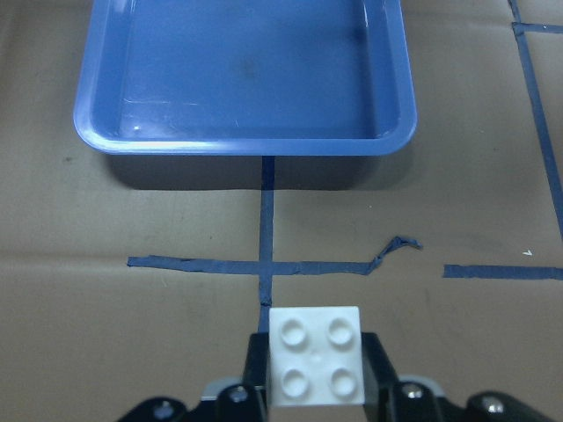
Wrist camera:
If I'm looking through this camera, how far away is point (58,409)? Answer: around 27 centimetres
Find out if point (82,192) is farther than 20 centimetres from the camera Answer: yep
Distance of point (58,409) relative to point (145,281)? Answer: around 10 centimetres
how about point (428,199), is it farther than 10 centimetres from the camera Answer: yep
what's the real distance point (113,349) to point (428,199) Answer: around 26 centimetres
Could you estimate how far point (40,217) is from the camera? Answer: around 31 centimetres
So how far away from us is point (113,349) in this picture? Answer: around 28 centimetres
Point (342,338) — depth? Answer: around 14 centimetres
